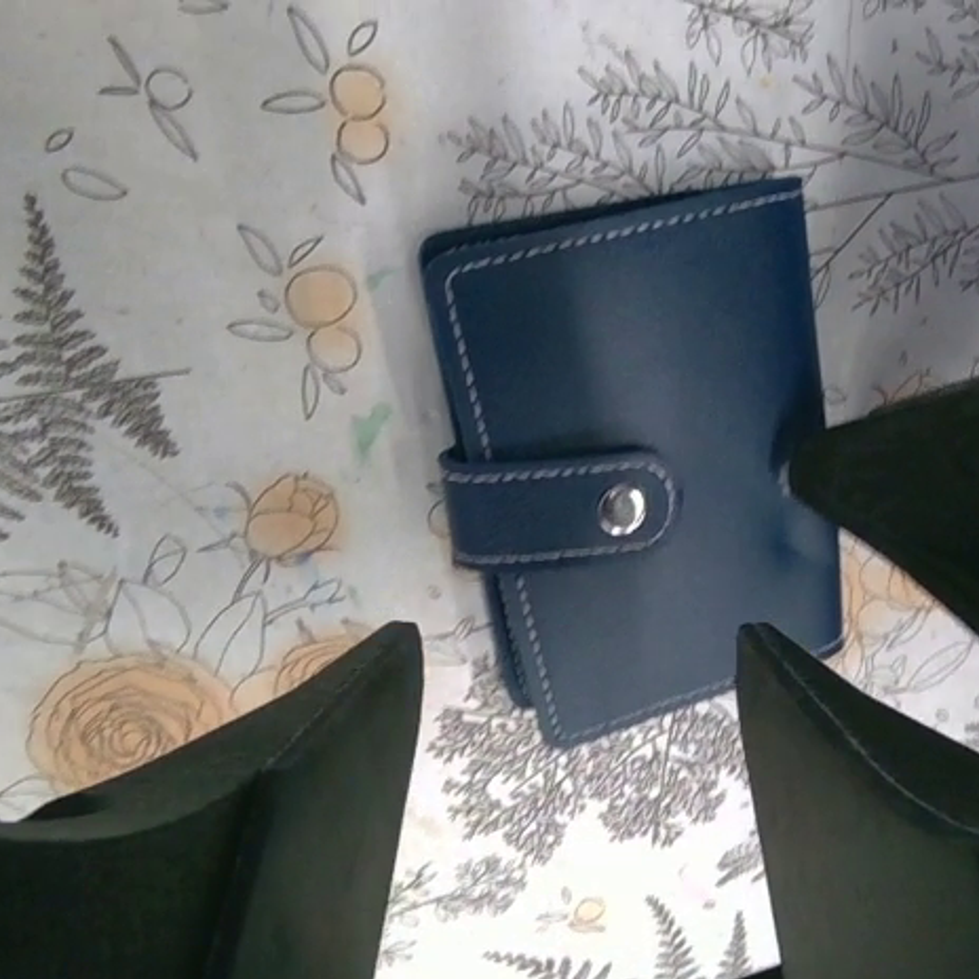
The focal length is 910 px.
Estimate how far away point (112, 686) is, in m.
0.18
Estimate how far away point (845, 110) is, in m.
0.19
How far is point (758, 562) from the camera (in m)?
0.20
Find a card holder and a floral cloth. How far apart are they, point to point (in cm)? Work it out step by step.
Card holder: at (625, 401), depth ≈ 17.7 cm
Floral cloth: at (13, 317), depth ≈ 15.8 cm
Offset across the image ≈ 10.9 cm
Depth offset = 17.7 − 15.8 = 1.9 cm
Total distance = √(offset across the image² + depth offset²) = √(10.9² + 1.9²) = 11.1 cm
